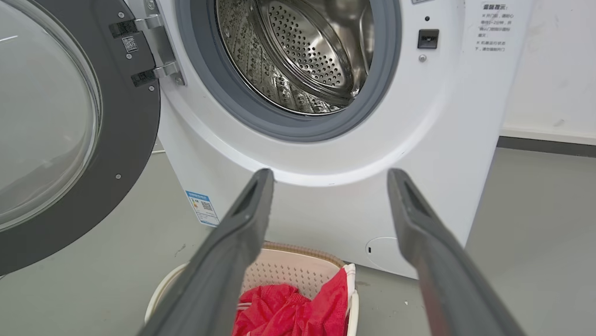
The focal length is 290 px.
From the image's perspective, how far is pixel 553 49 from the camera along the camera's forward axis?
0.688m

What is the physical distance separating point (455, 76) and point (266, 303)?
1.571 feet

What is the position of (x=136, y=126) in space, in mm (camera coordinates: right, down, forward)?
(-257, -67, 481)

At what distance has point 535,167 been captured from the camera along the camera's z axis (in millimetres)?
798

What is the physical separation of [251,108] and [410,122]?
0.276m

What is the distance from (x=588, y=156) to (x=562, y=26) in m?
0.418

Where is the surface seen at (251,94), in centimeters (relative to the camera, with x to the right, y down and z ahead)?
(-8.9, -14.0, 55.6)

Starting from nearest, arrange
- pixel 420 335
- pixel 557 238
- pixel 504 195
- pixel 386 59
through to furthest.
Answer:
pixel 386 59
pixel 420 335
pixel 557 238
pixel 504 195

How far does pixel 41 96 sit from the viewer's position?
1.264 feet

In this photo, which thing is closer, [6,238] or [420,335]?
[6,238]

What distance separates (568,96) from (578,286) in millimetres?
533

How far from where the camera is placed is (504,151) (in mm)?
882

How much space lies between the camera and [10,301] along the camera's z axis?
0.714m

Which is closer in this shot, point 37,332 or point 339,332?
point 339,332

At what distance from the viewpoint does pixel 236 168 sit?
57.6 centimetres

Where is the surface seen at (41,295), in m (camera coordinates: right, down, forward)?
(-0.605, 0.301, 0.717)

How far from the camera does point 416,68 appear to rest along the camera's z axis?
34.7 centimetres

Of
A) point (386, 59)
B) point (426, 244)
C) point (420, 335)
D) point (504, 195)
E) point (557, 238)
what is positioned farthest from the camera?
point (504, 195)

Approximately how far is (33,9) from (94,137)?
0.171m

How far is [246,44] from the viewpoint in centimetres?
67.0

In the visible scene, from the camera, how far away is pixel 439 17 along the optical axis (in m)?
0.305

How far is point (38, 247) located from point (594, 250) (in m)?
1.038

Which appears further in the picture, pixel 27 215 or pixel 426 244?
pixel 27 215
